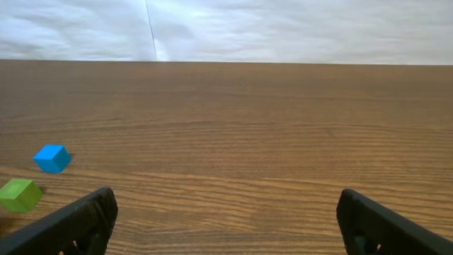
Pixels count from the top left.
- When packing items in order from the camera's right side to its left side, would the gripper be packed before the green cube at pixel 21,194? Format: JSON
- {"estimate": "yes"}
- To drop the blue cube at pixel 52,158 out of the shot soonest, which way should the camera pan, left or right? Format: JSON
- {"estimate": "right"}
